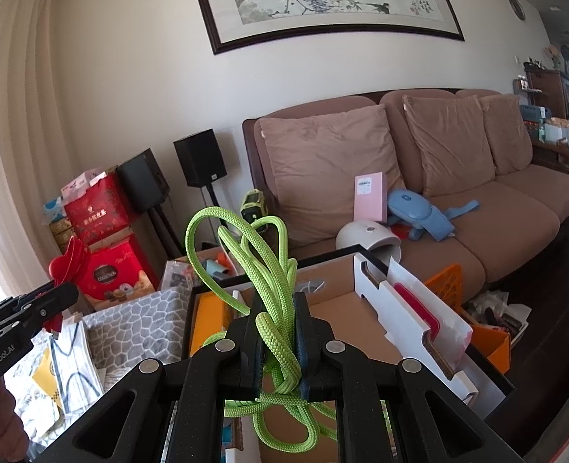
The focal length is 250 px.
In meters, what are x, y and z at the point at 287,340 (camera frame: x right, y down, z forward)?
(0.001, 0.041, 0.089)

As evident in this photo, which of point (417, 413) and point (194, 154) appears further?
point (194, 154)

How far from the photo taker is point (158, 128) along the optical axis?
1.038 meters

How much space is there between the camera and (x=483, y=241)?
24.70 inches

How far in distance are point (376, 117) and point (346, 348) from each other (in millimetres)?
1074

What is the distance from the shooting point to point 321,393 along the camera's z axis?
6.4 centimetres

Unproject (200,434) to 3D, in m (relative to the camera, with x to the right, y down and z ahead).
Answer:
(-0.018, 0.045, 0.040)

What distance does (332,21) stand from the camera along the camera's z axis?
0.948 metres

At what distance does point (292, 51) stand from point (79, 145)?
1220 millimetres

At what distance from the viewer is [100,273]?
2.414 ft

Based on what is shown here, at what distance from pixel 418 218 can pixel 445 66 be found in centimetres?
124.4

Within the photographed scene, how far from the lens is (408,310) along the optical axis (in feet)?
0.688

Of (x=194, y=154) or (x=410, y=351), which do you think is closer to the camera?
(x=410, y=351)

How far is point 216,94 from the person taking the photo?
3.386 feet

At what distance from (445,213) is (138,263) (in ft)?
3.709

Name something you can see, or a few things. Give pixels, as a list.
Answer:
- green braided cord (260, 271)

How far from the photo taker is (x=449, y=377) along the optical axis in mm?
138

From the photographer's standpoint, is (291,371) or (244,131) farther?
(244,131)
